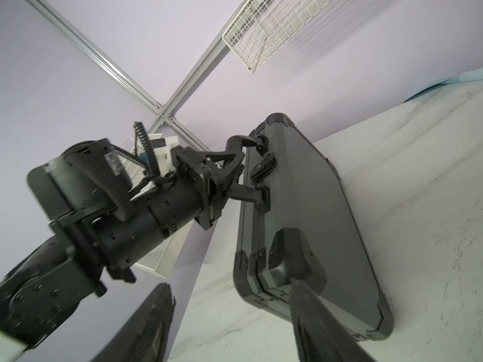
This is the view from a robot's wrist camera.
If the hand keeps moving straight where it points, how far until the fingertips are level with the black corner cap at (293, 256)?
8.6 cm
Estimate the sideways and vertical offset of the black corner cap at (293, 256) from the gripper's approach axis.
6.3 cm right, then 6.8 cm down
